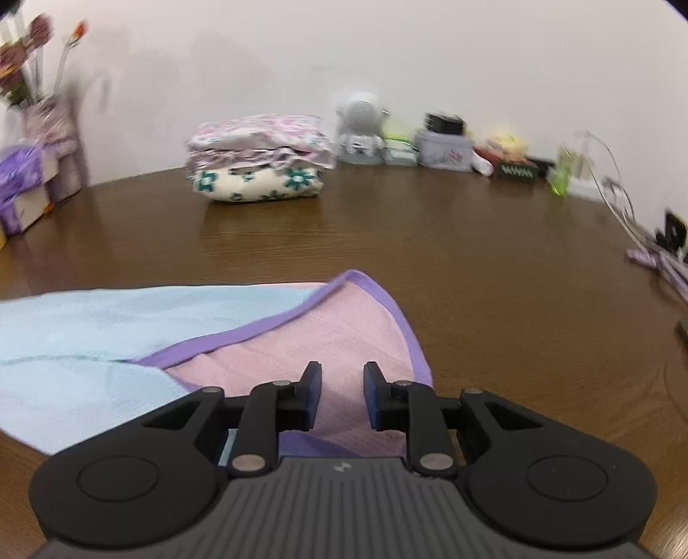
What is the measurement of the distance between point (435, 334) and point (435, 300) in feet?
0.116

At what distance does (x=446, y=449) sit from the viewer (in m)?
0.060

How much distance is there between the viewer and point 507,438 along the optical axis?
60mm

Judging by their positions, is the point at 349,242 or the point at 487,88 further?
the point at 487,88

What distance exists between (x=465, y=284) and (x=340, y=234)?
5.18 inches

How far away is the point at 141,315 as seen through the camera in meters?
0.218

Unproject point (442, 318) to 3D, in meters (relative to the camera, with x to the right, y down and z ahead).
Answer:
(0.065, 0.017, 0.211)

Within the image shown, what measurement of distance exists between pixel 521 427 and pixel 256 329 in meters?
0.172

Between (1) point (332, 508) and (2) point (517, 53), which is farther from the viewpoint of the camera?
(2) point (517, 53)

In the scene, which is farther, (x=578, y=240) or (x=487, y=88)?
(x=487, y=88)

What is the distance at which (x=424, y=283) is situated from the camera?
24.3 cm

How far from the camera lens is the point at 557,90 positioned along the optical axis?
0.420 meters

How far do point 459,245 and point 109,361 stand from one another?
31.1 cm

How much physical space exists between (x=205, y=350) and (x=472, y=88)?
598mm

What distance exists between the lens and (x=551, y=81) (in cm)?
41.4

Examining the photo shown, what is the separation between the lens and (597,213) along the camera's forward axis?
37.2 centimetres

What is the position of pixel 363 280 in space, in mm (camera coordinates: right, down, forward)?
(12, -9, 236)

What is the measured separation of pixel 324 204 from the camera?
0.380m

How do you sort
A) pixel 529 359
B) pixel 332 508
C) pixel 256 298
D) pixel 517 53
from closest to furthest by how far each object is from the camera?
1. pixel 332 508
2. pixel 529 359
3. pixel 256 298
4. pixel 517 53

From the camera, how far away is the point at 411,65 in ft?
1.561

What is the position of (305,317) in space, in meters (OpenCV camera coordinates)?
(-0.028, 0.016, 0.214)

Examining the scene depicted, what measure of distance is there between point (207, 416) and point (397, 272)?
0.206 metres

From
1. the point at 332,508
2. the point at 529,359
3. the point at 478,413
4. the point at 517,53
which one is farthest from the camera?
the point at 517,53
